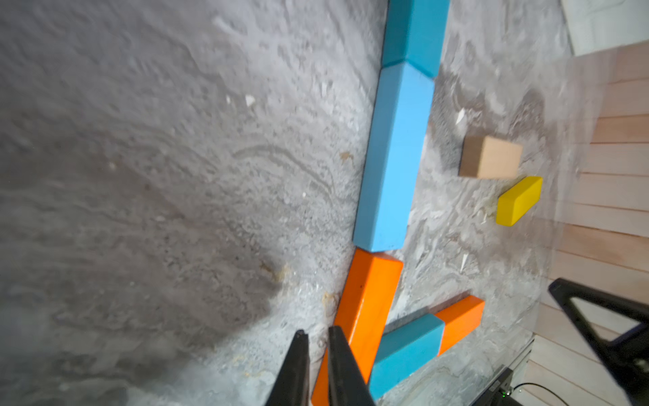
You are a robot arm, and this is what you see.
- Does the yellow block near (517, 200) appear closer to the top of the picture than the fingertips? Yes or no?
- Yes.
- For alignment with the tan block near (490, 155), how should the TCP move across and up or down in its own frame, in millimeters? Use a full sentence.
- The sideways and vertical offset from the gripper's axis to the tan block near (490, 155) is 134 mm right and 42 mm up.
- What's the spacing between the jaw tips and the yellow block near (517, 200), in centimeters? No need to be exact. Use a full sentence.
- The distance from the fingertips to the yellow block near (517, 200) is 26 cm.
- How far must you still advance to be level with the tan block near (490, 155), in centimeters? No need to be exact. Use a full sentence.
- Measured along the approach axis, the fingertips are short of the tan block near (490, 155) by 11 cm.
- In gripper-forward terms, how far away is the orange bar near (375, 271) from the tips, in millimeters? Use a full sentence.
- The fingertips would draw level with the orange bar near (375, 271) after a forward move of 31 mm.
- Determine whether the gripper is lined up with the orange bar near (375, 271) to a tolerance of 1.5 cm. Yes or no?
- no
